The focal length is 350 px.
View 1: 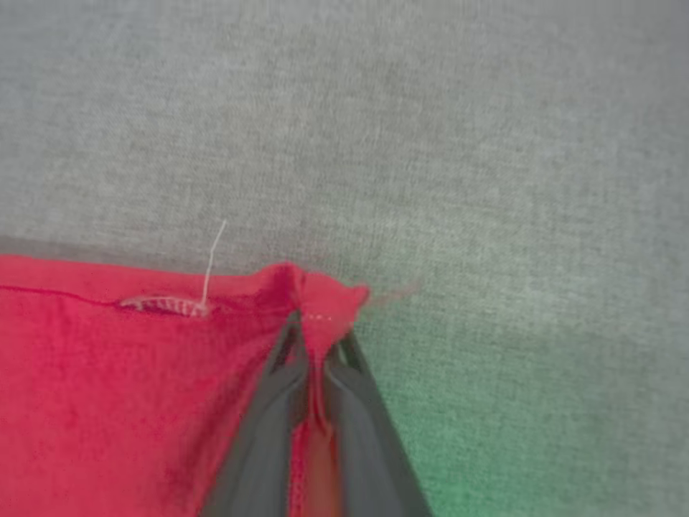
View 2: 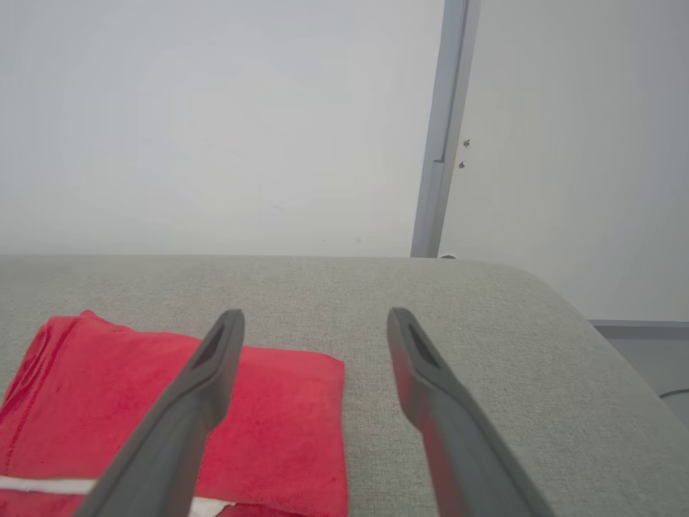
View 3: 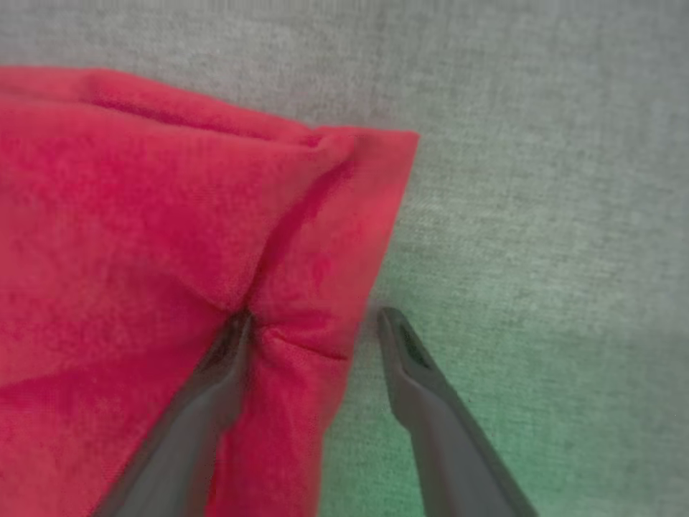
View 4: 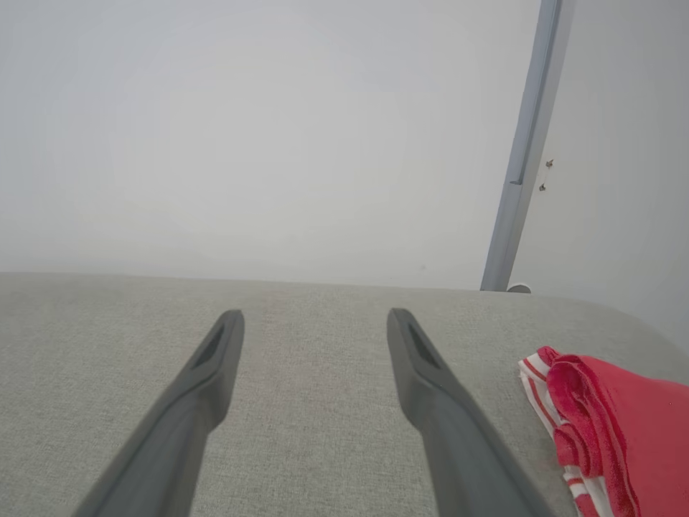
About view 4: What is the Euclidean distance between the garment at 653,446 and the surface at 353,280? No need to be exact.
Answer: around 49 cm
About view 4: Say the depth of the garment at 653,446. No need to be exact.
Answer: around 20 cm
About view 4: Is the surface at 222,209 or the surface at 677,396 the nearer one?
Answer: the surface at 677,396
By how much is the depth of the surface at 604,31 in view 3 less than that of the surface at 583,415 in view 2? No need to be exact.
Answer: 18 cm
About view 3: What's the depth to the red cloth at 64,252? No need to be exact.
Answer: around 8 cm
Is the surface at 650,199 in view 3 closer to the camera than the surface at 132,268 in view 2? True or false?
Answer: true
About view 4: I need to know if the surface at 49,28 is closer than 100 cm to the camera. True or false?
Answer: true
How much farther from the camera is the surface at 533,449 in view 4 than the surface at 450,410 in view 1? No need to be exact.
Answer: 14 cm
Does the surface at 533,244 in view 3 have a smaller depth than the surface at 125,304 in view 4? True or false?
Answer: true
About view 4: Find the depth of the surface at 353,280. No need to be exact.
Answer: around 66 cm
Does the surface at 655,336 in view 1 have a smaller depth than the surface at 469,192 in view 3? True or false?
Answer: false
